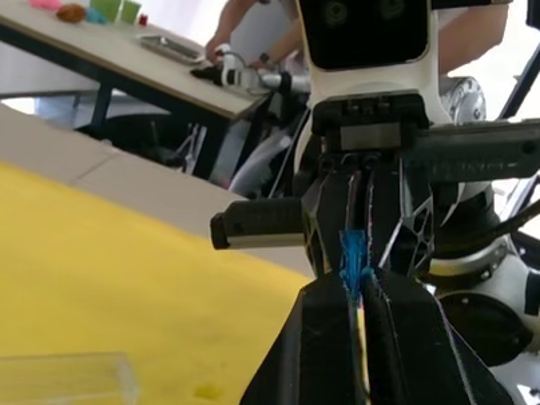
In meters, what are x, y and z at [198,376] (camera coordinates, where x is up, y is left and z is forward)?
(-0.119, 0.049, 0.354)

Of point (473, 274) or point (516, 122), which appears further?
point (473, 274)

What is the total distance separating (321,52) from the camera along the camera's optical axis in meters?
0.182

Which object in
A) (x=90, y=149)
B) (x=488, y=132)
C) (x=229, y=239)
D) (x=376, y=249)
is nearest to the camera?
(x=376, y=249)

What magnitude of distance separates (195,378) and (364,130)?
23.7cm

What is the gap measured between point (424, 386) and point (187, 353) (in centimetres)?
33.3

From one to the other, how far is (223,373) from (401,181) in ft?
0.817

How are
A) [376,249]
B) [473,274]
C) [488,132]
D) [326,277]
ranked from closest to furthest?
1. [326,277]
2. [376,249]
3. [488,132]
4. [473,274]

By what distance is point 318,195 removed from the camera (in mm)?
168

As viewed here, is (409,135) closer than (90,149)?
Yes

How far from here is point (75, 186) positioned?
595 mm

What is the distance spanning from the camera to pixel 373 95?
183 mm

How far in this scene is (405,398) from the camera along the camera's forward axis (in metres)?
0.059

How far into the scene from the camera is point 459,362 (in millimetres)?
65

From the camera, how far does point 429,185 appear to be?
0.568 feet

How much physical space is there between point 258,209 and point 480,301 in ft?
0.646

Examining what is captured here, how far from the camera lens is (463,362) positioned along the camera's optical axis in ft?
0.215

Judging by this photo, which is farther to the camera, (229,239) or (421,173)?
(229,239)

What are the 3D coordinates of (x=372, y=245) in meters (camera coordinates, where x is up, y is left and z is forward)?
(-0.011, -0.026, 0.133)

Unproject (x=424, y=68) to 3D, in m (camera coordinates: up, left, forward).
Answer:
(0.046, -0.053, 0.181)

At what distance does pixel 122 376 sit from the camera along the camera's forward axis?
1.010 feet

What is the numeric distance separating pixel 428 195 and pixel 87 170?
0.559 metres
